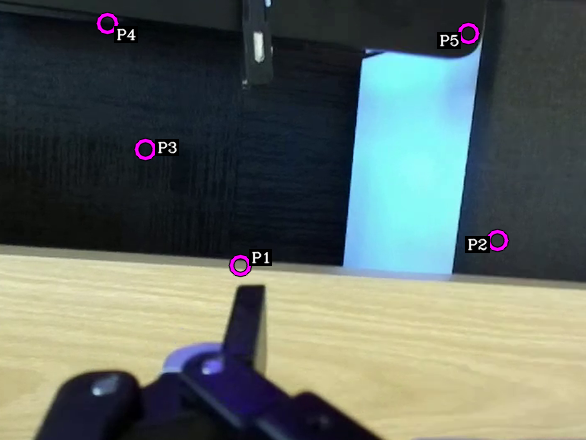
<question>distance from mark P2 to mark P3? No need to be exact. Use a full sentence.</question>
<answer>A straight line from mark P2 to mark P3 would be 684mm long.</answer>
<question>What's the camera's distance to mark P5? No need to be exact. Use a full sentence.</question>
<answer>The z-distance from the camera to mark P5 is 433mm.</answer>
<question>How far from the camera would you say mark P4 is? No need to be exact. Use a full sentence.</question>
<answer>The z-distance from the camera to mark P4 is 1066mm.</answer>
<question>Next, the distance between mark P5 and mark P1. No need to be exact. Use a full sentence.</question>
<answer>From mark P5 to mark P1 it is 233mm.</answer>
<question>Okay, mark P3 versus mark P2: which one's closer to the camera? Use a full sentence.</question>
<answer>Comparing how far mark P3 and mark P2 are from the camera, the nearer is mark P2.</answer>
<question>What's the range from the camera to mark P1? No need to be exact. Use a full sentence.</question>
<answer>The z-distance from the camera to mark P1 is 435mm.</answer>
